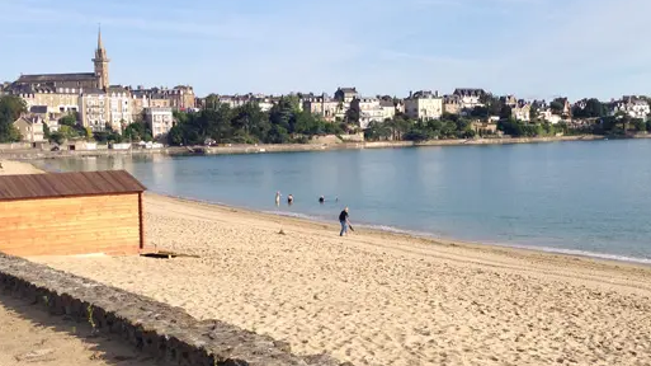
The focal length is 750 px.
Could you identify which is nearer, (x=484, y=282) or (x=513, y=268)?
(x=484, y=282)

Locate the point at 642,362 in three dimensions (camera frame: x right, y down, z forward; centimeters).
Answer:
(476, 270, 1111)

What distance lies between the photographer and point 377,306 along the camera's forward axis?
577 inches

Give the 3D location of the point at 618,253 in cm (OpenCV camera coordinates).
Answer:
(1147, 276, 2896)

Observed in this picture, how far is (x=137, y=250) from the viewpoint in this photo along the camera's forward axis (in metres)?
19.1

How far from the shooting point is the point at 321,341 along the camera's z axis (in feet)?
37.4

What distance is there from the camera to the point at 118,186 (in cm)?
1863

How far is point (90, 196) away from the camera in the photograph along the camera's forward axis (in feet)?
59.5

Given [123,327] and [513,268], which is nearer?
[123,327]

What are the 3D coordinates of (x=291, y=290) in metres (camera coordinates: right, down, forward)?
(-0.73, 2.31, 16.28)

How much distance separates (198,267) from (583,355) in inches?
425

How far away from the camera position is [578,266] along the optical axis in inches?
971

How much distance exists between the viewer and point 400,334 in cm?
1204

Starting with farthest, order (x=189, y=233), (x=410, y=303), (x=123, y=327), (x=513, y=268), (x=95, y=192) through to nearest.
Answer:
(x=189, y=233) → (x=513, y=268) → (x=95, y=192) → (x=410, y=303) → (x=123, y=327)

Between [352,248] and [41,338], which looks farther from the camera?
[352,248]

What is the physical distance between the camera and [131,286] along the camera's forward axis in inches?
588

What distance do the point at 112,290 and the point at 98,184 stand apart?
9412mm

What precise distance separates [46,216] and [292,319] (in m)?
7.51

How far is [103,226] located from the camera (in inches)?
728

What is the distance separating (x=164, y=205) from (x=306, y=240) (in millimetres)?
20493

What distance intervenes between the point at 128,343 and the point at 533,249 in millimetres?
24481

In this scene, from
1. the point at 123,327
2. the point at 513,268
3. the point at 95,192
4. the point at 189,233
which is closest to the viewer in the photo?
the point at 123,327

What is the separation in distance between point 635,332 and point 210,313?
766 cm
